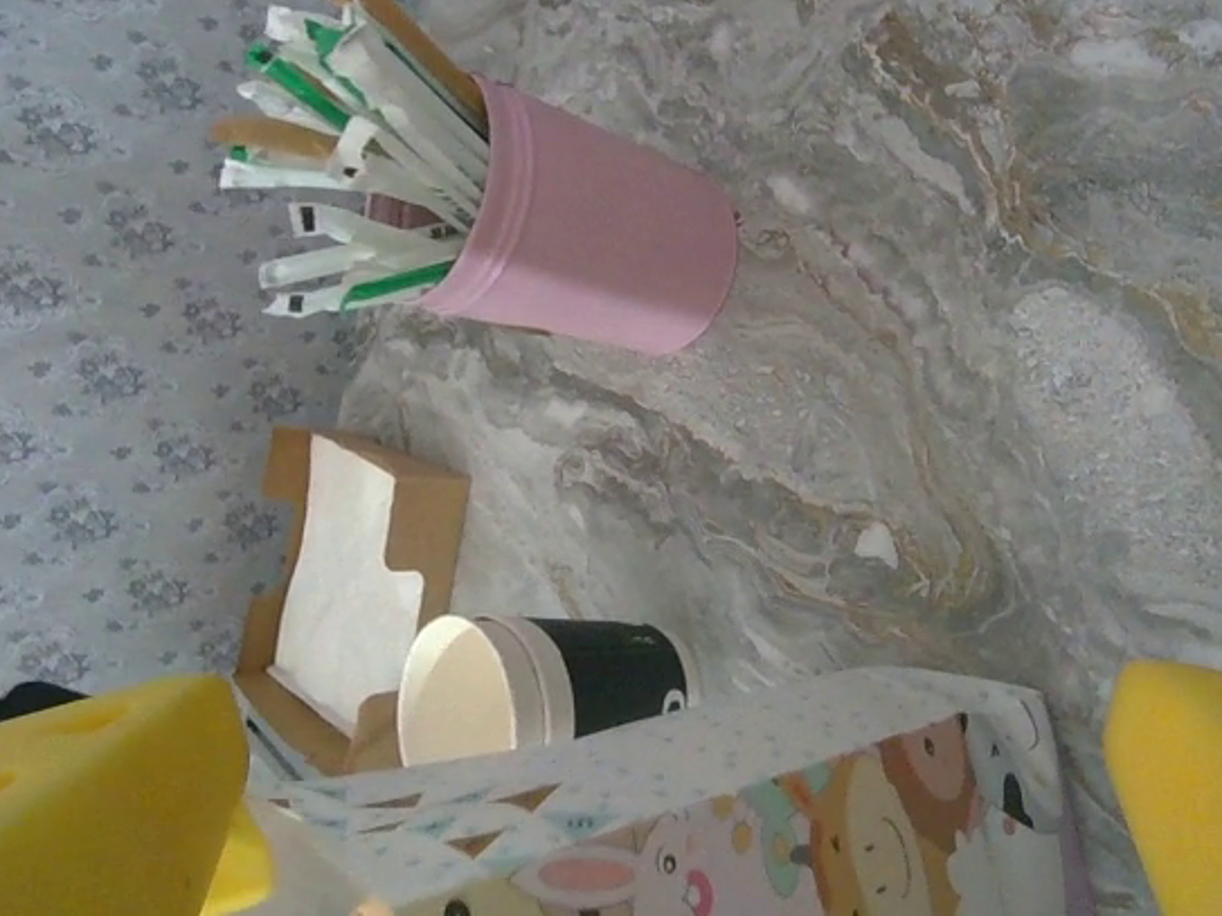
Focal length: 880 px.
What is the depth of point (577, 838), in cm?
16.9
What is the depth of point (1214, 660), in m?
0.294
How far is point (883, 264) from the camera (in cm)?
40.4
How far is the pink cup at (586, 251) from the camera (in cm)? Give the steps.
Actual size ≈ 9.7 cm
Opposite edges: (565, 333), (617, 137)
Size in pixels = √((617 - 565)² + (333 - 137)²) = 203 px
Depth = focal length · actual size / size in pixels = 880 · 9.7 / 203 = 42.0 cm
